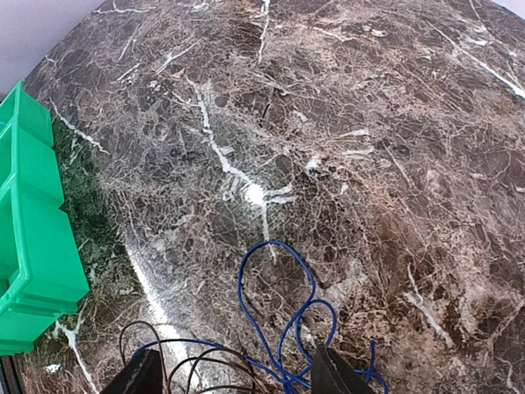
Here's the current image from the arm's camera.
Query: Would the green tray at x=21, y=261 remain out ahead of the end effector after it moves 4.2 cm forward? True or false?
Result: True
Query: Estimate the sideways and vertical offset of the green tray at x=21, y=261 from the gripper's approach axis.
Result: Shift 0.162 m left and 0.027 m down.
